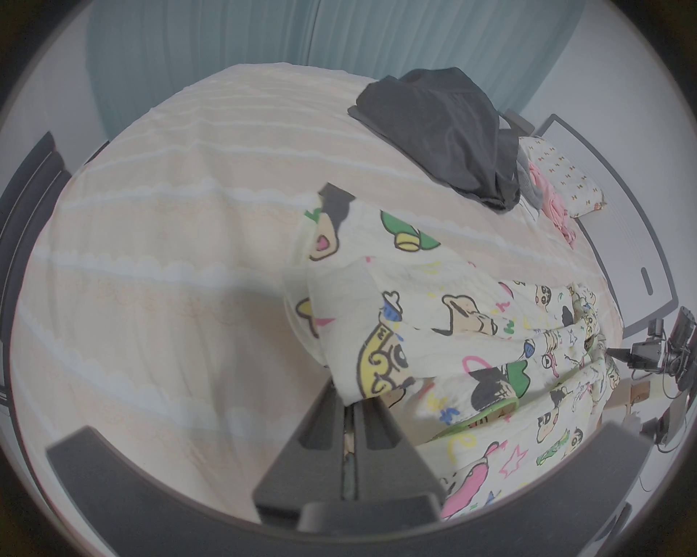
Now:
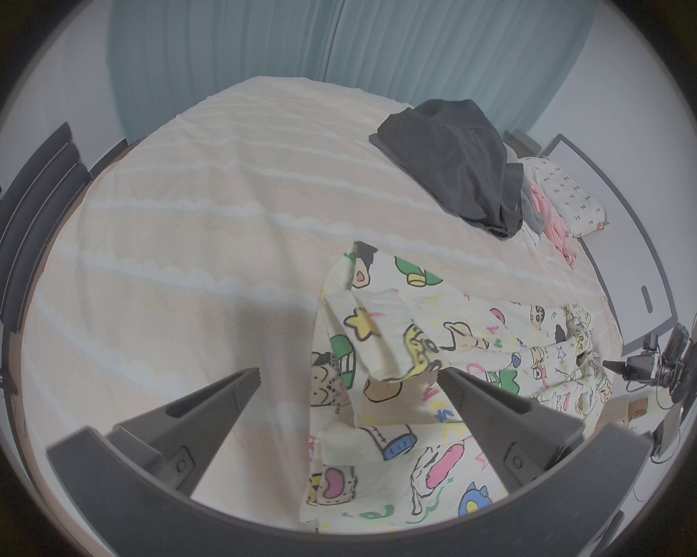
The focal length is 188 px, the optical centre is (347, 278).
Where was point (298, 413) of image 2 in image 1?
[250, 420]
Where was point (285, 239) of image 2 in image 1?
[240, 214]
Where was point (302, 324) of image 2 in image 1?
[252, 312]
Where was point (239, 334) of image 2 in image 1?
[182, 326]
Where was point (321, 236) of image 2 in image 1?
[282, 208]
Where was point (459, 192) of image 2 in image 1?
[448, 159]
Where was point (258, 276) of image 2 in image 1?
[205, 258]
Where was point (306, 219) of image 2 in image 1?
[266, 191]
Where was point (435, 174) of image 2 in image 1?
[420, 141]
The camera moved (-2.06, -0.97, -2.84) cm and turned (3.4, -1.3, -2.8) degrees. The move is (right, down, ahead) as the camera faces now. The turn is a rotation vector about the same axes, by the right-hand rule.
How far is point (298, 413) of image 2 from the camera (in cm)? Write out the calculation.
Same point in image 1: (250, 420)
Lens distortion: too large to triangulate
Depth by eye: about 9.8 cm
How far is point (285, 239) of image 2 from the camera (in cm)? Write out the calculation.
Same point in image 1: (240, 214)
Lens distortion: too large to triangulate
Depth by eye: about 15.7 cm
